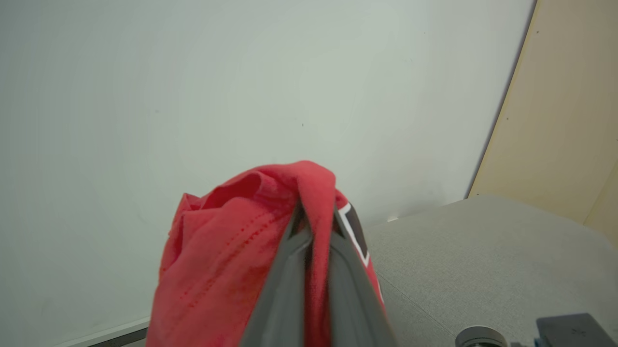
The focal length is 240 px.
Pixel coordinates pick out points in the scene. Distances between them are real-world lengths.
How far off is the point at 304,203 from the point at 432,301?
19.69 inches

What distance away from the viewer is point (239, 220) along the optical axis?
9.5 cm

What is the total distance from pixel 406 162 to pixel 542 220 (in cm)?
51.0

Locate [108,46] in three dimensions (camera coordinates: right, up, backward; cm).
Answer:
(-35.4, 24.6, -39.3)

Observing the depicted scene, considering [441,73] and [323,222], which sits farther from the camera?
[441,73]

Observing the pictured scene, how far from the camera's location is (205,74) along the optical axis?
0.497m

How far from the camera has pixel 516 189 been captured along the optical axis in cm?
133.2

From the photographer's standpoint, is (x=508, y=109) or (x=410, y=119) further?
(x=508, y=109)

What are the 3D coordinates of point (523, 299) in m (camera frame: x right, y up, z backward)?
(0.427, -0.230, -0.445)

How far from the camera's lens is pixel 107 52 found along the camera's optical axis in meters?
0.396

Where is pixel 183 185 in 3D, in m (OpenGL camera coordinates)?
(-0.296, -0.002, -0.547)

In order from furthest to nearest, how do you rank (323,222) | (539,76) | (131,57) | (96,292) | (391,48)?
1. (539,76)
2. (391,48)
3. (96,292)
4. (131,57)
5. (323,222)

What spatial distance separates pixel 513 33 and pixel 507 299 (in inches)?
58.94

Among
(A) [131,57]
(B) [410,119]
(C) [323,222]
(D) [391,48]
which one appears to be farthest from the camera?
(B) [410,119]

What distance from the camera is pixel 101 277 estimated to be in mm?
510

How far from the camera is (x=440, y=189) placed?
132.8 cm

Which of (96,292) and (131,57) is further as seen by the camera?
(96,292)

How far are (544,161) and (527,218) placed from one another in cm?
70.0

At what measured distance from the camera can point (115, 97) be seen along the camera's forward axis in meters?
0.423

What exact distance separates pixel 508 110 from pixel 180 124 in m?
1.664

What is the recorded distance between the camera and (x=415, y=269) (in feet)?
1.727

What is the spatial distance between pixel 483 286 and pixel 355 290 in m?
0.574

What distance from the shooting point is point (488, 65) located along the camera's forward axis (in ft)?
3.874
